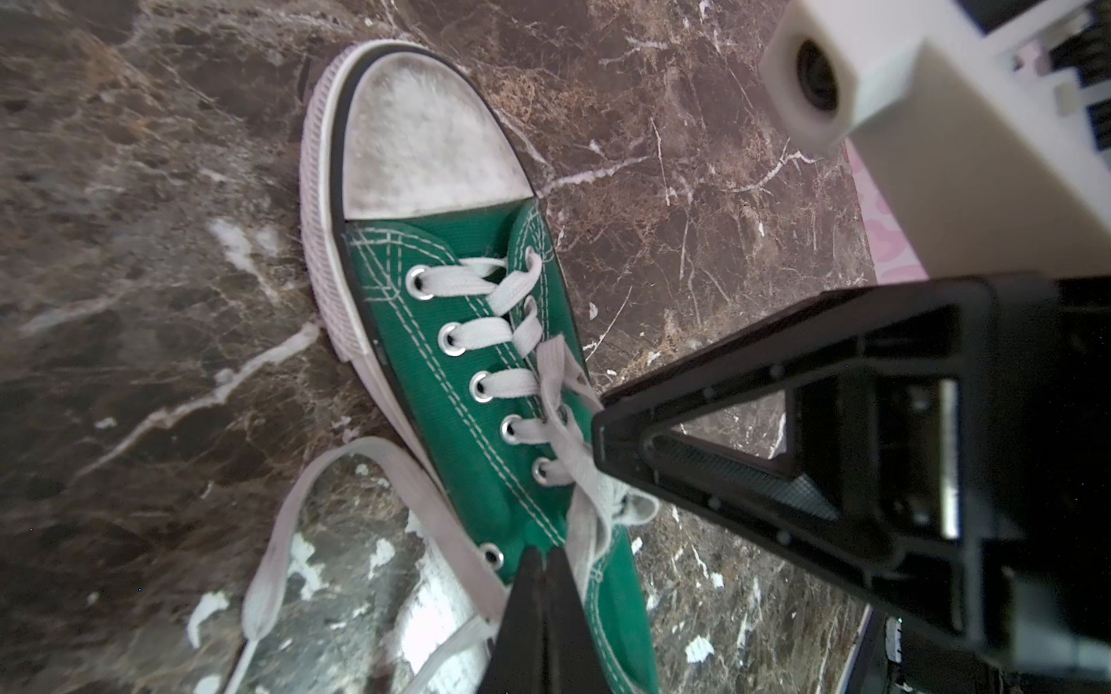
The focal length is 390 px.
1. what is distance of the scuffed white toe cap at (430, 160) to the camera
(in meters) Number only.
0.118
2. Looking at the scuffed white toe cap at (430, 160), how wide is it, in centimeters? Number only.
5.1
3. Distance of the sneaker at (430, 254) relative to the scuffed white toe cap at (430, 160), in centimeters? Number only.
2.7
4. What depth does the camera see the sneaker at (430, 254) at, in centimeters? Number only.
11.5
